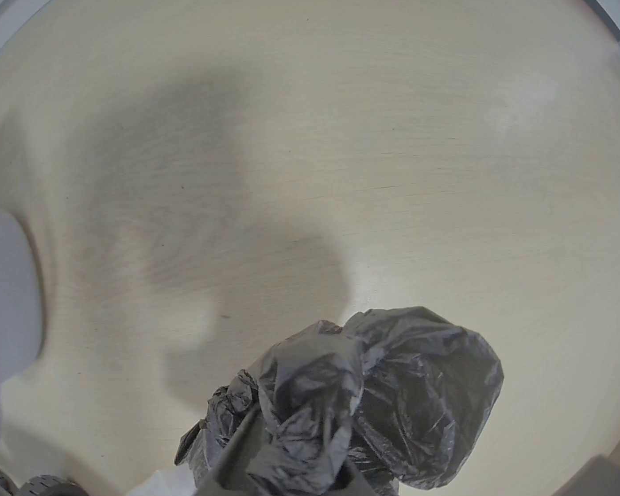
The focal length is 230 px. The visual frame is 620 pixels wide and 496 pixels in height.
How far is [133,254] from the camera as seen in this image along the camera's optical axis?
0.135 metres

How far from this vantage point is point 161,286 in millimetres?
136

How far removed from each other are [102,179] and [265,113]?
13.2cm

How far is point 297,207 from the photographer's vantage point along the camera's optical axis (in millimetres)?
143

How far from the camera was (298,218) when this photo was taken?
0.470 feet

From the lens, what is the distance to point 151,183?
0.135m

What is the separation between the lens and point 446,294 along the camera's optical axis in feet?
0.497

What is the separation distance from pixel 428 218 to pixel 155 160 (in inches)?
7.51

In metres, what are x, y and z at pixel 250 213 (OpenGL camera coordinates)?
(-0.037, 0.022, -0.141)

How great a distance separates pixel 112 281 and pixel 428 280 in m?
0.232

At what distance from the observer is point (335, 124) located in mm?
145

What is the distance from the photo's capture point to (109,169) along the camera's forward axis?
0.435 ft

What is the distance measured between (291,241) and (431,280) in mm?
99

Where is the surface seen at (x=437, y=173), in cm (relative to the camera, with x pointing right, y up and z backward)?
(8.9, 5.3, -15.0)

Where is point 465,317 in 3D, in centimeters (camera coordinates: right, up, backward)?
(12.0, -4.8, -15.3)

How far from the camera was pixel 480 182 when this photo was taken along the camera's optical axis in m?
0.154

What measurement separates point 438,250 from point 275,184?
11.7cm

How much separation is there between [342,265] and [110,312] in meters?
0.179
